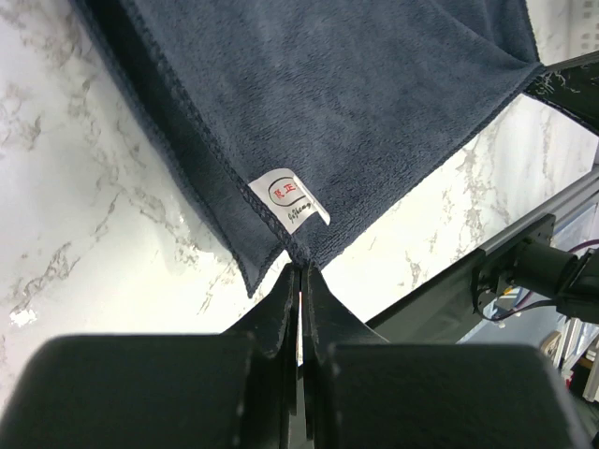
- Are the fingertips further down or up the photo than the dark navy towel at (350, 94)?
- In the photo, the fingertips appear further down.
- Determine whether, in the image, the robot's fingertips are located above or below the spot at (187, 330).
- In the image, the robot's fingertips are above the spot at (187, 330).
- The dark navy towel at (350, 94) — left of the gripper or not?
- nope
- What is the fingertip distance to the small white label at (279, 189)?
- The gap is 3.5 centimeters.
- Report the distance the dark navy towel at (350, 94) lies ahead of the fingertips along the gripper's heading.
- About 10.6 centimeters.
